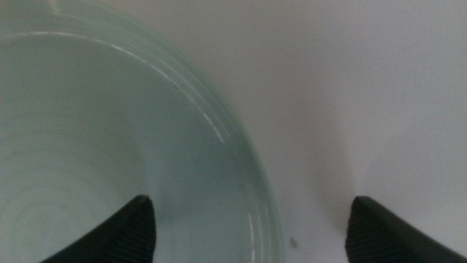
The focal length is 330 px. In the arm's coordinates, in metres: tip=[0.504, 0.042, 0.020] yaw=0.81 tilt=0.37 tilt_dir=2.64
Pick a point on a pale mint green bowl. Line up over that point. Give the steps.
Pale mint green bowl: pixel (120, 130)
Where the gripper would land: (249, 222)
Offset right in the picture ≈ -0.047 m
Offset up in the picture ≈ 0.034 m
Picture right, in the arm's axes = (cos(yaw), sin(yaw)) = (cos(0.81), sin(0.81)) = (0.689, 0.724)
Picture up, in the arm's axes = (-sin(yaw), cos(yaw)) = (-0.724, 0.689)
Move = offset right × picture right + offset up × picture up = -0.047 × (0.689, 0.724) + 0.034 × (-0.724, 0.689) = (-0.057, -0.011) m
New position = tip + move = (0.504, 0.042) + (-0.057, -0.011) = (0.447, 0.031) m
Length of the move = √((-0.057)² + (-0.011)²) = 0.058 m
Lined up before moving (within 0.02 m)? 0.058 ≥ 0.02, so no
